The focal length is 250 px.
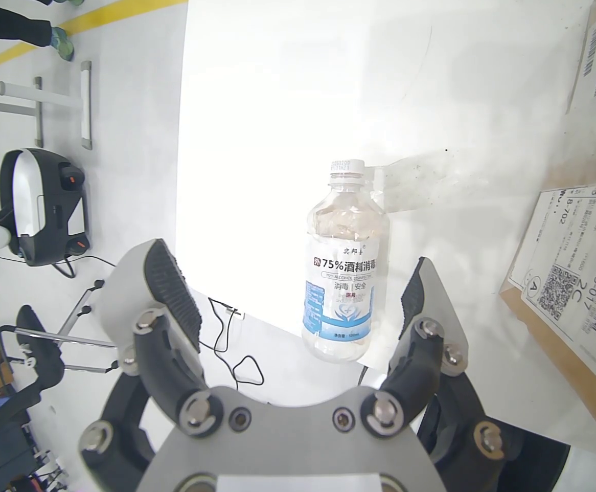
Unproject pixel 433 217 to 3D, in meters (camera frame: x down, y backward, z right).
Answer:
(-0.026, -0.219, 0.122)

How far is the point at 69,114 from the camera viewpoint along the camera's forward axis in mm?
1414

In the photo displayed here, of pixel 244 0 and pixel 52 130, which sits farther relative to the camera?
pixel 52 130

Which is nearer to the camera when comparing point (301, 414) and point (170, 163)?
point (301, 414)

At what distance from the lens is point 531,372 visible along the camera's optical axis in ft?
0.673

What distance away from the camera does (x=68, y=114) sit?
142.0 centimetres

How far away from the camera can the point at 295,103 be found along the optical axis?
0.252m

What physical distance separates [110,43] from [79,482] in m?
4.993

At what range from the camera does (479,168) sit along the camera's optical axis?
199 mm

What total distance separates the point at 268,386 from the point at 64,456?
4107 mm

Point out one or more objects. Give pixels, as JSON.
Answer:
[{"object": "clear bottle", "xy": [342, 262]}, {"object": "cable", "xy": [224, 338]}]

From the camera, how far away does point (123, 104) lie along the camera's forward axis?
120.1 cm

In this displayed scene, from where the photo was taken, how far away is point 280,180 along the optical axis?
0.904 ft

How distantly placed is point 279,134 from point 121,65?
4.846 feet

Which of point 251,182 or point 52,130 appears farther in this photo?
point 52,130

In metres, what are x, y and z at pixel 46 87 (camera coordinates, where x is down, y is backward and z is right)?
(-1.078, -1.490, -1.714)

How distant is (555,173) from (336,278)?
0.190 m

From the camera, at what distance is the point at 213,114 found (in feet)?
0.966
